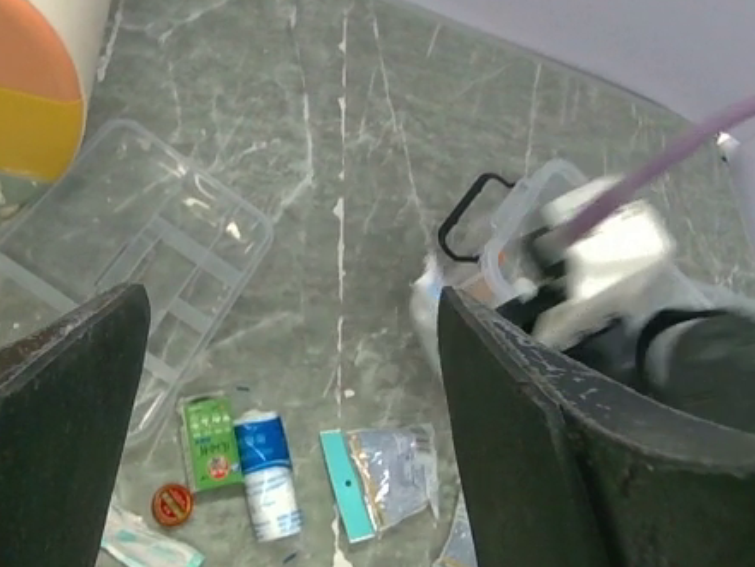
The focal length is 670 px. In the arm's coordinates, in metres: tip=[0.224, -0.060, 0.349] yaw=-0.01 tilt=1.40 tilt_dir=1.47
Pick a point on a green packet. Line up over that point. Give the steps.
Green packet: pixel (211, 456)
Where the gripper would land: (84, 487)
Error right in the picture ≈ 0.075 m
Error up in the picture ≈ 0.022 m
Picture right, in the arm's axes = (cos(yaw), sin(yaw)) = (cos(-0.01), sin(-0.01)) = (1.000, -0.010)
Picture up, in the arm's axes = (-sin(yaw), cos(yaw)) = (0.010, 1.000)
Move = error right × picture right + error up × picture up = 0.075 × (1.000, -0.010) + 0.022 × (0.010, 1.000) = (0.075, 0.021) m
New position = tip + move = (0.224, -0.060) + (0.075, 0.021) = (0.299, -0.039) m
Distance to move = √(0.075² + 0.021²) = 0.078 m
Lined up before moving (within 0.02 m)? 0.078 ≥ 0.02, so no
